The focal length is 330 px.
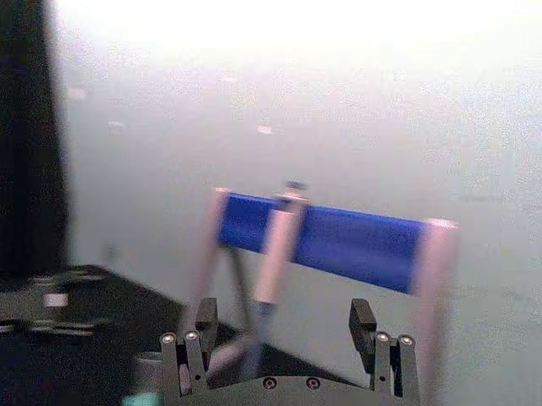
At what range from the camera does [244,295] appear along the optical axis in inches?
20.96

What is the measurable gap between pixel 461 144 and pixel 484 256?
132 millimetres

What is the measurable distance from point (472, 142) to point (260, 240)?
0.885 ft

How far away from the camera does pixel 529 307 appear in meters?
0.36

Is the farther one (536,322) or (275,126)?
(275,126)

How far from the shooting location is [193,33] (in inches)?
24.24

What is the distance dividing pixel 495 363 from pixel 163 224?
61.6 centimetres

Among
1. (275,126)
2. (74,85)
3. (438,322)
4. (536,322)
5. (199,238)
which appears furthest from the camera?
(74,85)

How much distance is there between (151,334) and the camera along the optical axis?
1.911 ft

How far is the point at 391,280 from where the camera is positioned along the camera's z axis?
31.5 centimetres

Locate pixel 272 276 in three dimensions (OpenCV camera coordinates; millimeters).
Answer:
(3, 79, 361)

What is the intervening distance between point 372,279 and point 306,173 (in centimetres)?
22.1

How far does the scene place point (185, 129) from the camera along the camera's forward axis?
65.4 centimetres

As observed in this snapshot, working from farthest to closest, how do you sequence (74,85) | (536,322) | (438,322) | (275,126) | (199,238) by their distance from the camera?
(74,85), (199,238), (275,126), (536,322), (438,322)

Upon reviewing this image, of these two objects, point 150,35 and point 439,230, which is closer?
point 439,230

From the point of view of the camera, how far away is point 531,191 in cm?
34.9

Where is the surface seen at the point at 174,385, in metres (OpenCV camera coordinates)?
(-0.033, 0.063, 0.115)

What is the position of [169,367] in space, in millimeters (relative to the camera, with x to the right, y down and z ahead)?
(-37, 61, 122)

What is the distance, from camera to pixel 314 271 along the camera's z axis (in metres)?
0.52

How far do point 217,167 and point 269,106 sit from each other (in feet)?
0.51

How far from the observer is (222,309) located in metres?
0.64

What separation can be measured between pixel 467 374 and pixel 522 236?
0.586ft
